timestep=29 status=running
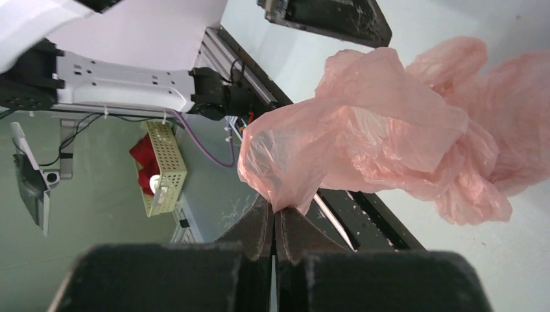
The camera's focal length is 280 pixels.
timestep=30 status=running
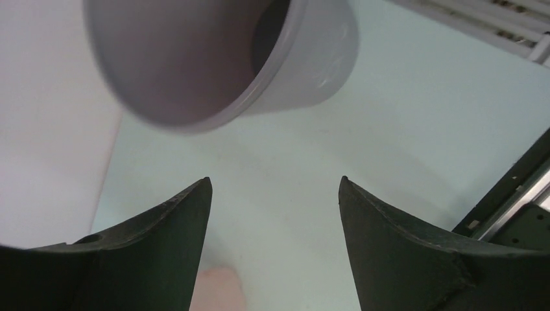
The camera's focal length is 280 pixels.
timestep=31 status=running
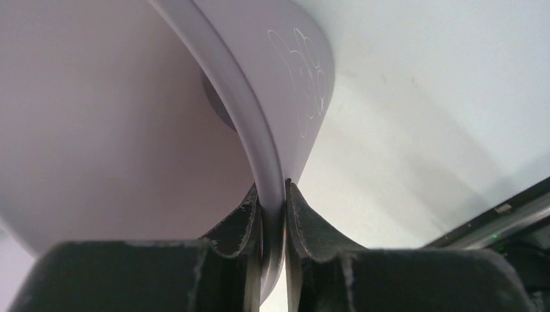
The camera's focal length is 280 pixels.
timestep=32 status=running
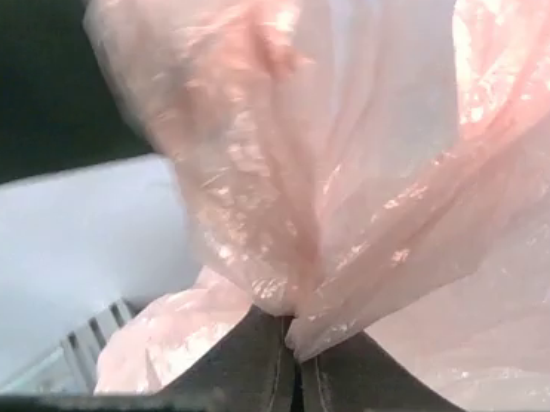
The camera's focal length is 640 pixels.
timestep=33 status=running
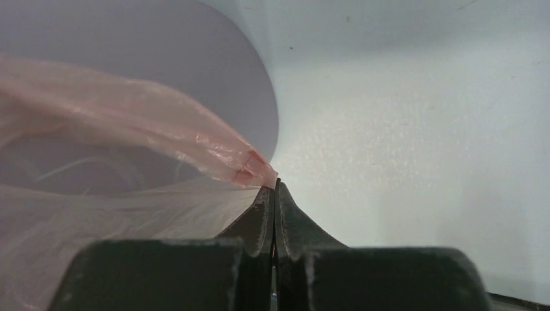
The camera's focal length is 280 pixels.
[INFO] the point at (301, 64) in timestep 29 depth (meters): 0.507
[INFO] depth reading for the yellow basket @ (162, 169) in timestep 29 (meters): 0.805
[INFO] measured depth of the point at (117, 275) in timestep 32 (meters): 0.766
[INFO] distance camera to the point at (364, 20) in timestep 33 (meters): 0.174
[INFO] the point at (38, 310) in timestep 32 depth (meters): 0.735
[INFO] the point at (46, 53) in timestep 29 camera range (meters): 0.371
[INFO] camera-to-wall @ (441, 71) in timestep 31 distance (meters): 0.299
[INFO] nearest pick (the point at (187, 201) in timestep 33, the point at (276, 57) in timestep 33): point at (276, 57) in timestep 33
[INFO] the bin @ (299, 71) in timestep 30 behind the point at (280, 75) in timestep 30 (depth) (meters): 0.038
